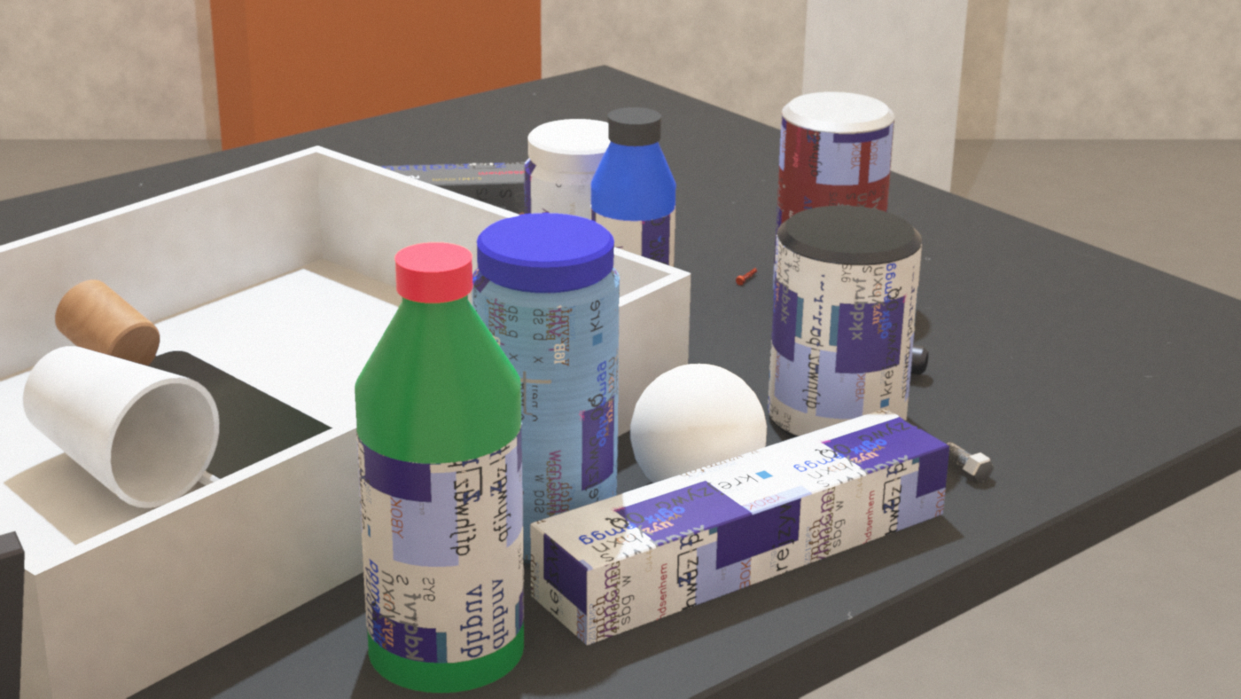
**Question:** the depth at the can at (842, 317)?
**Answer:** around 0.937 meters

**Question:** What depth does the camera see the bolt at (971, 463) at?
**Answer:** around 0.938 meters

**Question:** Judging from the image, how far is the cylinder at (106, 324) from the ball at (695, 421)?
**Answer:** around 0.331 meters

